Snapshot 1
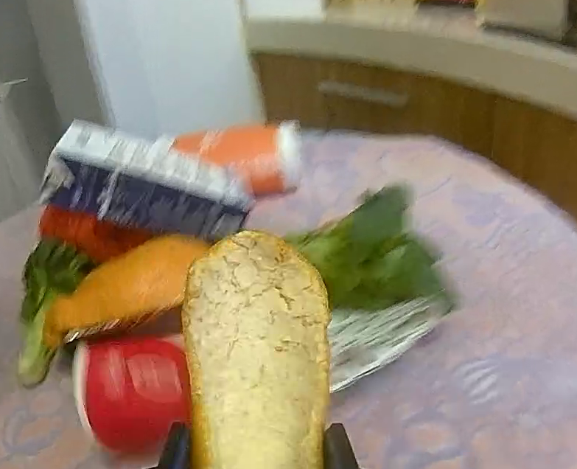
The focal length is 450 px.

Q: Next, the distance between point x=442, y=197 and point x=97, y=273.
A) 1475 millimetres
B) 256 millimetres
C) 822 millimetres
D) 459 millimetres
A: B
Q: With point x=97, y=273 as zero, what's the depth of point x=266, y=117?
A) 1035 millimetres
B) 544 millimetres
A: B
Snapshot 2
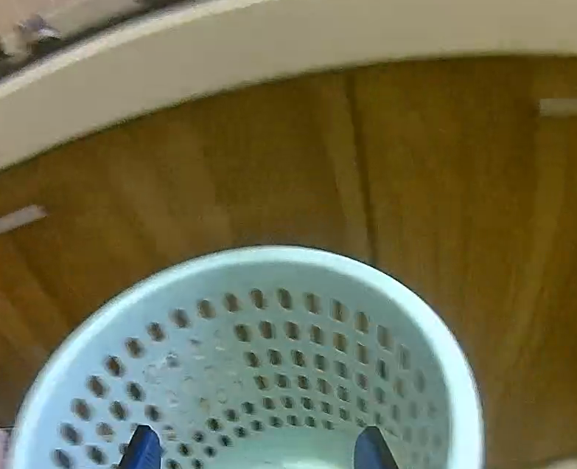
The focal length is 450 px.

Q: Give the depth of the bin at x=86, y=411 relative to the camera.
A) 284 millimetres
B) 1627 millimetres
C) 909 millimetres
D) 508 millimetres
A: A
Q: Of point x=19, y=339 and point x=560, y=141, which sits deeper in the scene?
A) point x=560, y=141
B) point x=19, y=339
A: B
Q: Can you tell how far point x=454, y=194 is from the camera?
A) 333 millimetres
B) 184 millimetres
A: A
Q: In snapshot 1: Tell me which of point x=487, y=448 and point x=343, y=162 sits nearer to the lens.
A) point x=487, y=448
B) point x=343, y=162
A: A
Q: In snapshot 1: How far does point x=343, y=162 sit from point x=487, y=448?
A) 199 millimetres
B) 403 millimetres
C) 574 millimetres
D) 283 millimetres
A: D
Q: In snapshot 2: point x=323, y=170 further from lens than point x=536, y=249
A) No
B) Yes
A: A
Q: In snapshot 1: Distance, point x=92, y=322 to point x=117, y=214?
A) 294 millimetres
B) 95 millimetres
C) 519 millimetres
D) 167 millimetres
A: B
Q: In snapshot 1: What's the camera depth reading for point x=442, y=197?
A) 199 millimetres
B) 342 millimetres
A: B
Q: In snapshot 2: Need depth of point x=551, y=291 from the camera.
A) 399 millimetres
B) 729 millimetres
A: A
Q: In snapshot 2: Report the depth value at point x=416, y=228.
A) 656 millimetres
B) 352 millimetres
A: B
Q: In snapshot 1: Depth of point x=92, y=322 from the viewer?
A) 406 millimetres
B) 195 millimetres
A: B
